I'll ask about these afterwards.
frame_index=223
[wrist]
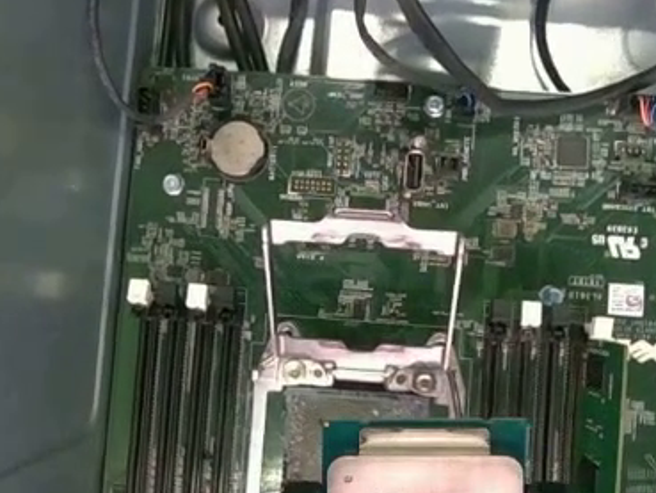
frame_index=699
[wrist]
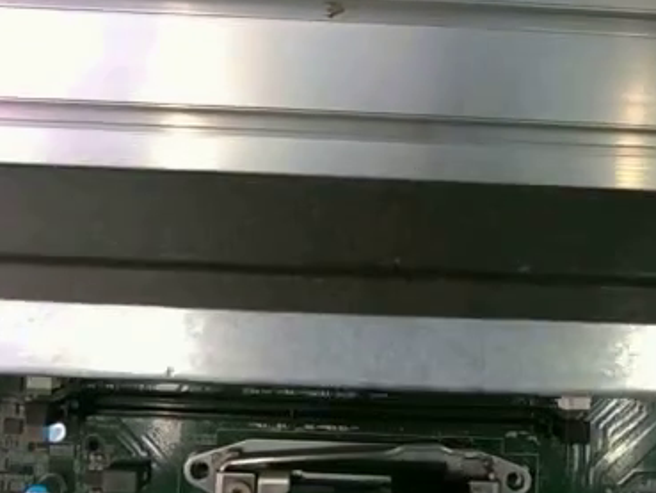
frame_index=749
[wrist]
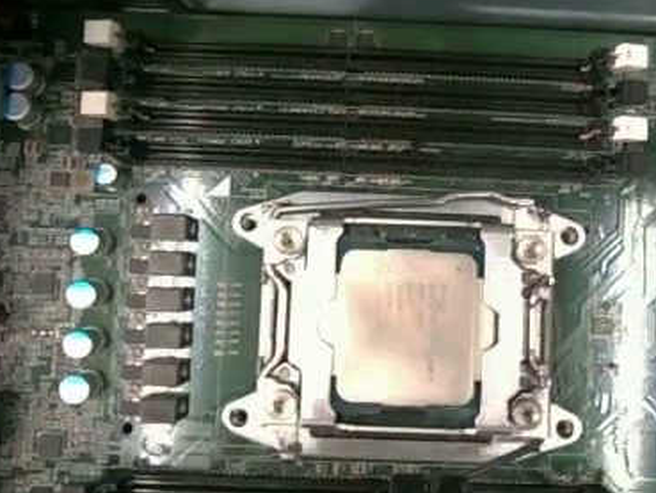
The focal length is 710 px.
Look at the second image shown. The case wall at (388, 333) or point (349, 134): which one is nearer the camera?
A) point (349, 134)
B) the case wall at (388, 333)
B)
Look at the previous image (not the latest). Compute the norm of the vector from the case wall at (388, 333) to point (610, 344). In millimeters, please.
20 millimeters
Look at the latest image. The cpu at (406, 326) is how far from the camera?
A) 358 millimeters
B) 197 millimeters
B)
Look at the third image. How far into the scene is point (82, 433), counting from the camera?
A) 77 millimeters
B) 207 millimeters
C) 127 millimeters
B)
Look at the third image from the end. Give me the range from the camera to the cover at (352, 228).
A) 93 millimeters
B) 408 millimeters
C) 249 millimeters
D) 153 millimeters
C)
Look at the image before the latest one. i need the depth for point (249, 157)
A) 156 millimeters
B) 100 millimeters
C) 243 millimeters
C)
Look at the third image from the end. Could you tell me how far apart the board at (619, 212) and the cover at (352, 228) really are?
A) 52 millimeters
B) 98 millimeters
B)
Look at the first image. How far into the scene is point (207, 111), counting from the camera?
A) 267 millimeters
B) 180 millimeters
A)
